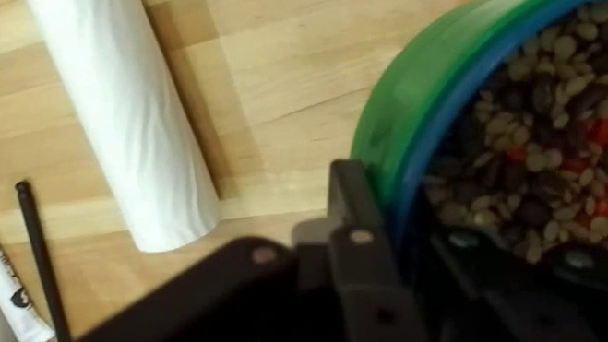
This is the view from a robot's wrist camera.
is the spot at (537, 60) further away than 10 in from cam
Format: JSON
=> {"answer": false}
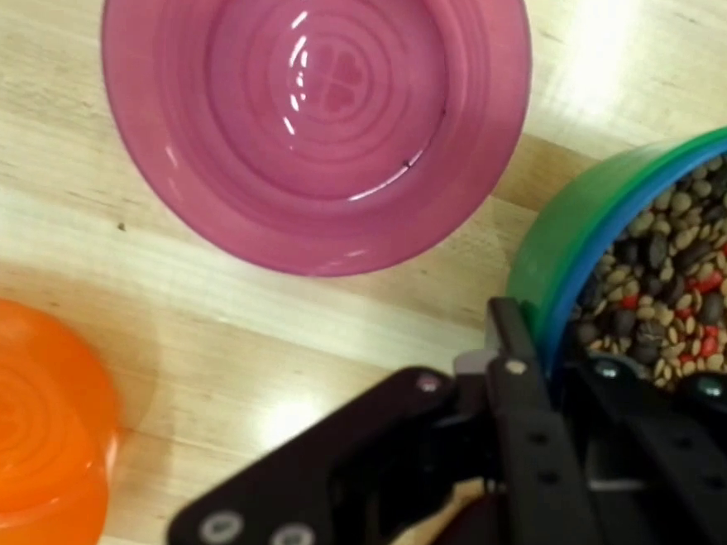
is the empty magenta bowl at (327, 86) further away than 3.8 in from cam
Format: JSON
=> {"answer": true}
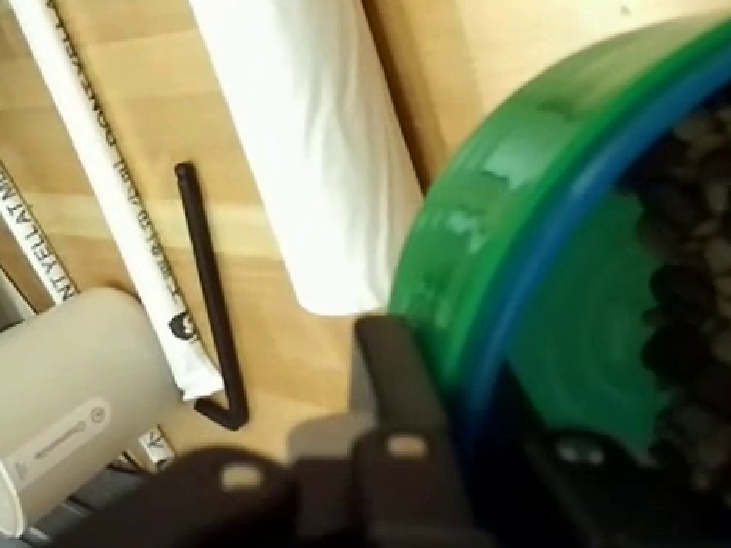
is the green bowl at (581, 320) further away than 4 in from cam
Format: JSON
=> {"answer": true}
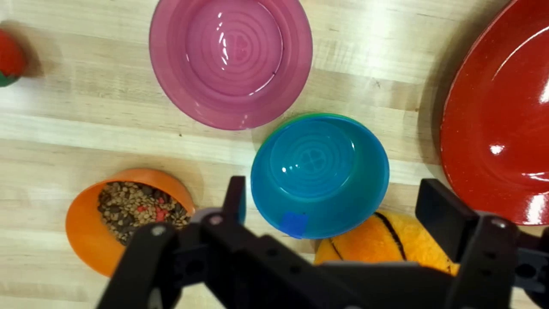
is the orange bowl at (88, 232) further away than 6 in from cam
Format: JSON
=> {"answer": true}
